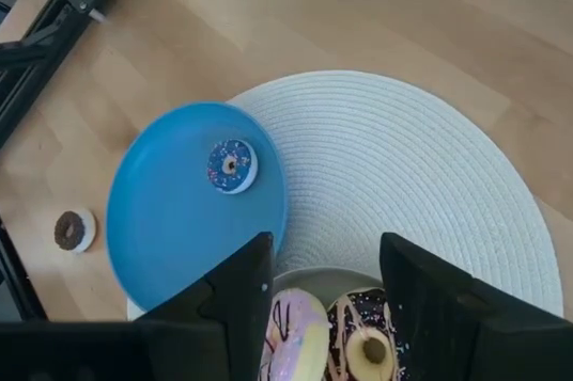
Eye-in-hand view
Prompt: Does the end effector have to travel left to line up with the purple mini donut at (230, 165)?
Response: yes

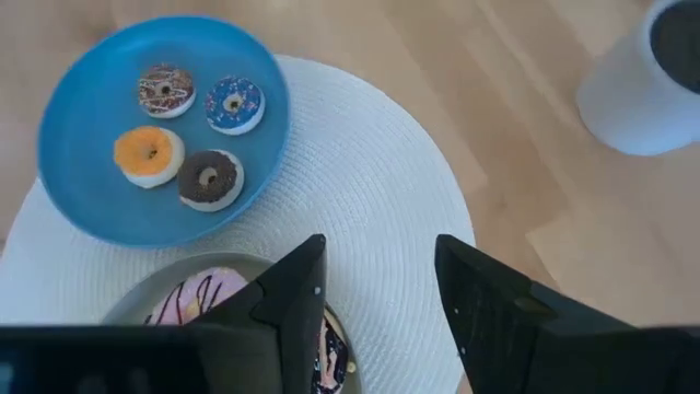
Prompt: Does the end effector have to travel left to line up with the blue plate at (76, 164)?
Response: yes

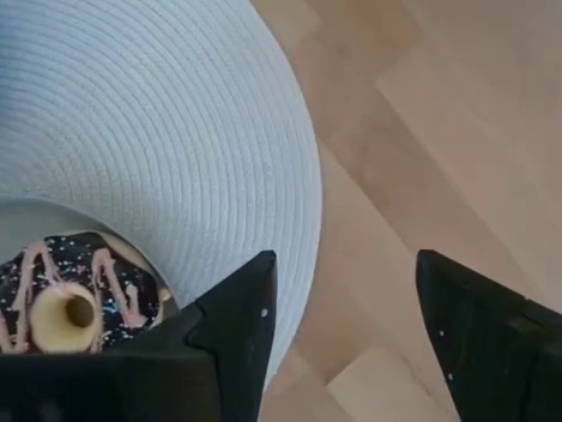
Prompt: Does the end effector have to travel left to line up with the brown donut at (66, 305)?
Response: yes

